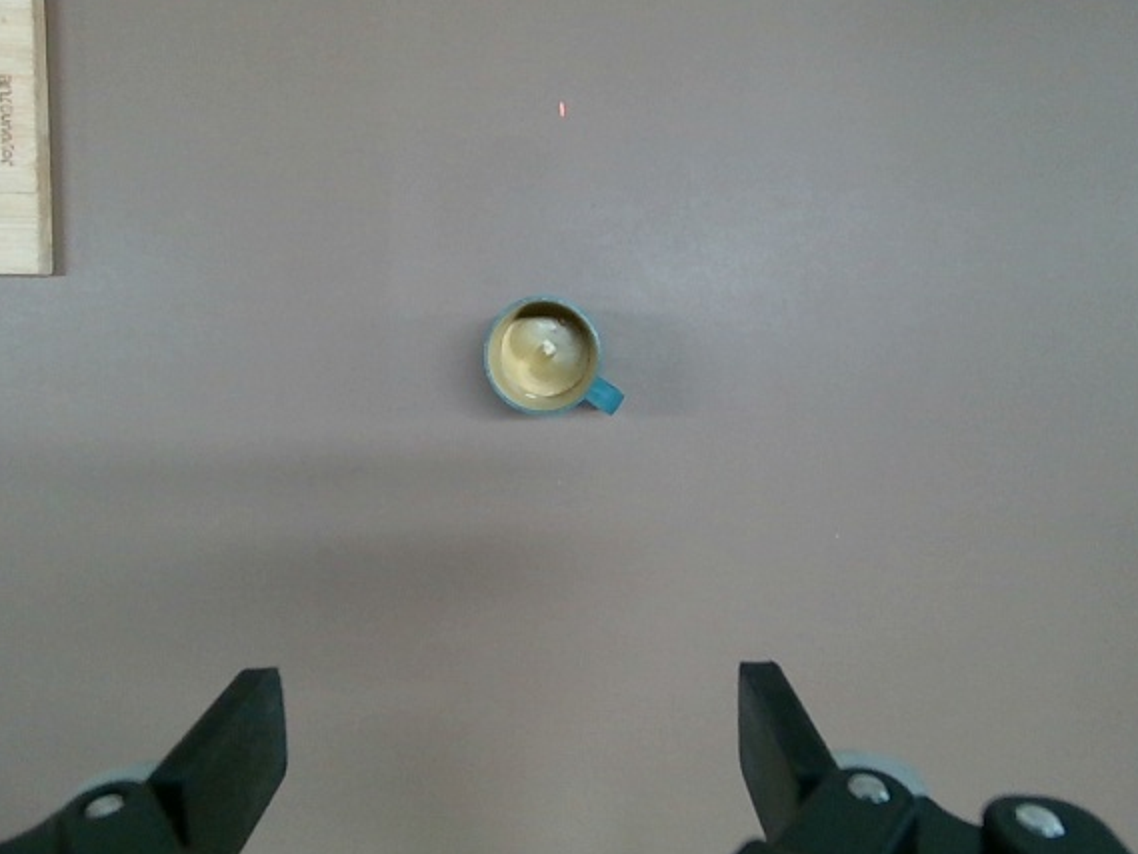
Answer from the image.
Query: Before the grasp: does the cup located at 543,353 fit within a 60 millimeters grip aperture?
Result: nope
